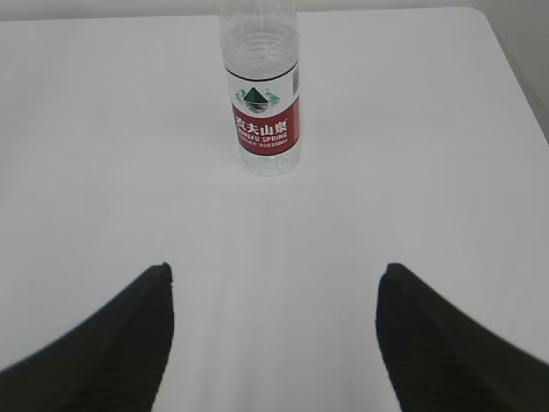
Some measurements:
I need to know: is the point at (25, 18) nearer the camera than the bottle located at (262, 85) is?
No.
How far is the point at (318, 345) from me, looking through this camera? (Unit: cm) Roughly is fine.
32 cm.
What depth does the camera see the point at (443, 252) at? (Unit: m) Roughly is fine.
0.37 m.
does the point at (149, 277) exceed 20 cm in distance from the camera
No.
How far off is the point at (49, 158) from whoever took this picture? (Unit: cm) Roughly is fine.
46 cm.
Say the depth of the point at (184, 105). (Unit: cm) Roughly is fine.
50 cm.
